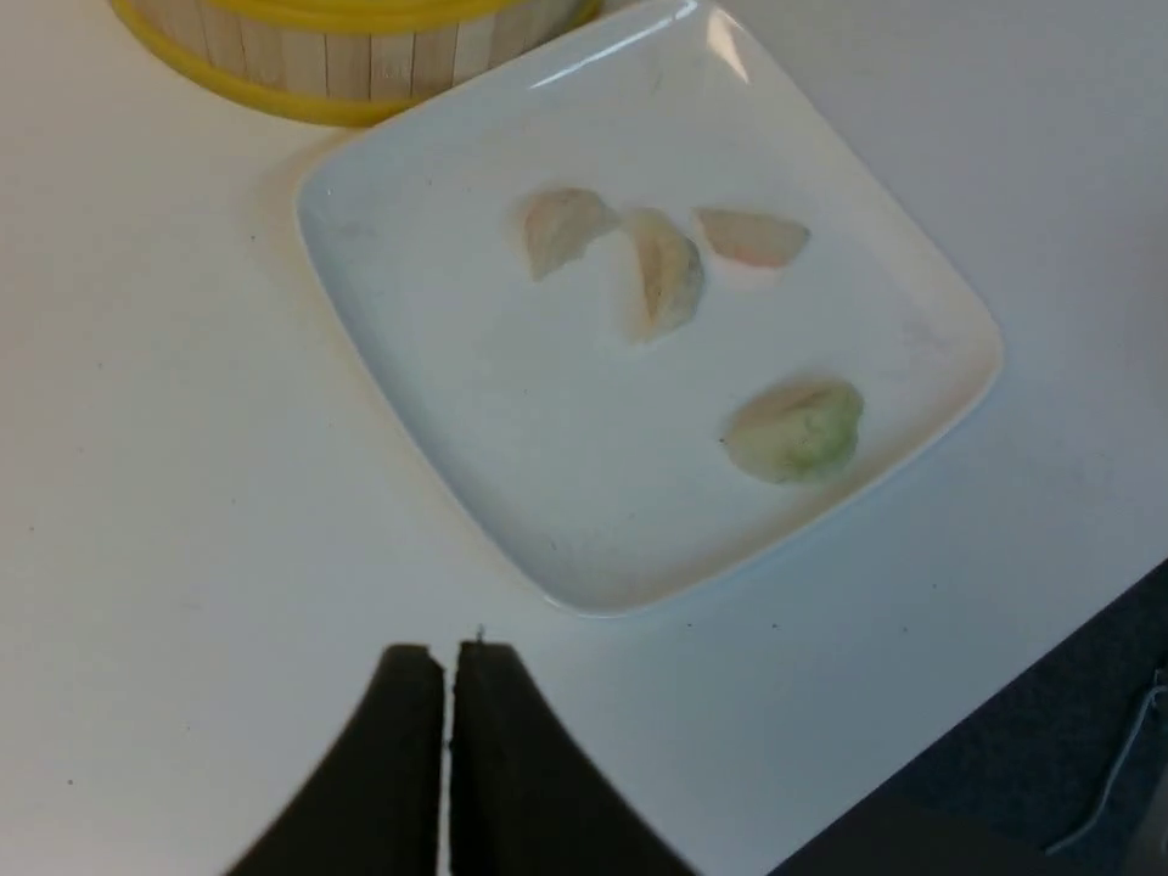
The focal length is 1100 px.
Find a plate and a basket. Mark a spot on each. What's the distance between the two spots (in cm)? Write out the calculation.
Plate: at (566, 417), depth ≈ 44.2 cm
Basket: at (333, 62), depth ≈ 45.3 cm
Offset across the image ≈ 17.4 cm
Depth offset = 45.3 − 44.2 = 1.1 cm
Straight-line distance = √(offset across the image² + depth offset²) = √(17.4² + 1.1²) = 17.4 cm
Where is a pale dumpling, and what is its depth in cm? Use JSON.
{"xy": [789, 442], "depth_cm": 42.7}
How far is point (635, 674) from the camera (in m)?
0.412
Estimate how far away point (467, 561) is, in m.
0.422
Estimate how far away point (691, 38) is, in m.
0.502
